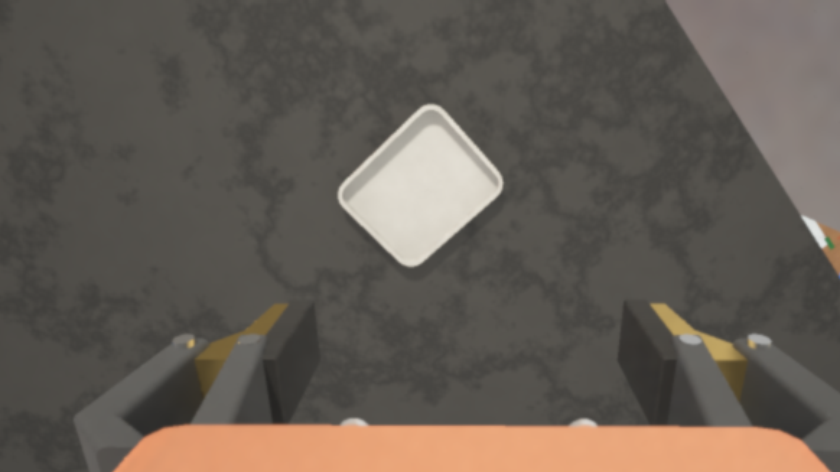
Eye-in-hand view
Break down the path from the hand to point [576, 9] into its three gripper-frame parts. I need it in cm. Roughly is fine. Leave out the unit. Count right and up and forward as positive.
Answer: +8, +11, +29
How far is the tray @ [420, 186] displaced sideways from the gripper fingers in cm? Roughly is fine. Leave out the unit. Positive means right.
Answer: -4
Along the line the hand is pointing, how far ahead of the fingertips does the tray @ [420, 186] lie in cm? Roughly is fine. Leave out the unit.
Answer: 29
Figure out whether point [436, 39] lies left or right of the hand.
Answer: left
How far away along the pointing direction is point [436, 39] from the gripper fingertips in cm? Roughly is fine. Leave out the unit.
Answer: 29
